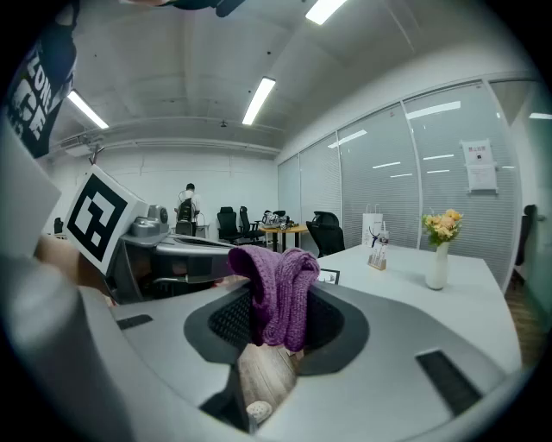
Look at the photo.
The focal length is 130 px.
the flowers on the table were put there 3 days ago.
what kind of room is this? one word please office
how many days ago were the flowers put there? the flowers were put there 3 days ago.
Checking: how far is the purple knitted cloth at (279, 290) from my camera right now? 0.3 ft.
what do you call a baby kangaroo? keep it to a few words a joey
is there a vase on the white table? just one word yes
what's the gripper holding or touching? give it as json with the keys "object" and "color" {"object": "knitted cloth", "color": "purple"}
